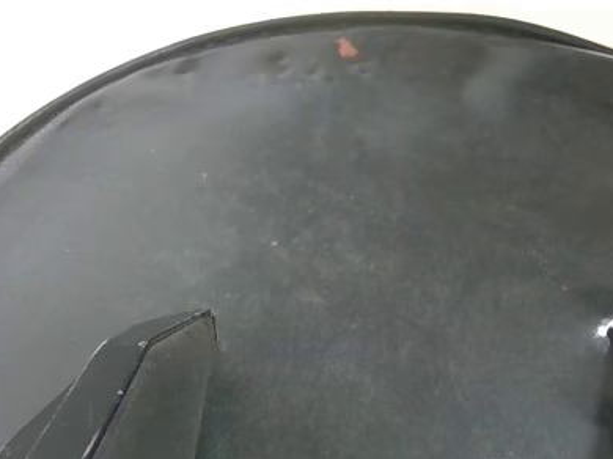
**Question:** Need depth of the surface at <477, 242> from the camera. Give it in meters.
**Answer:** 0.127 meters

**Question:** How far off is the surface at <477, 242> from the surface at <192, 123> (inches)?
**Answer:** 3.1 inches

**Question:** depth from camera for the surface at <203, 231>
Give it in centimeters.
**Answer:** 13.9 centimeters

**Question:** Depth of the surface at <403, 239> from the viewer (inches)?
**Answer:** 5.1 inches

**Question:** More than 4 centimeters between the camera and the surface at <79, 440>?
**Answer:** Yep

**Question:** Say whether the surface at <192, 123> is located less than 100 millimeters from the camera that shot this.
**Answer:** Nope

